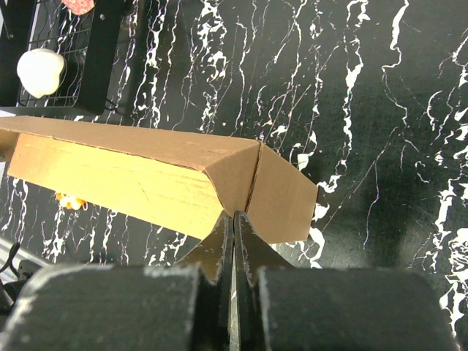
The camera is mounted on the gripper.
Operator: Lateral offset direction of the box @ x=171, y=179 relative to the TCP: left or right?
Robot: Left.
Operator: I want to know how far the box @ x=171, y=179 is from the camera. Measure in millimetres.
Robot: ~188 millimetres.
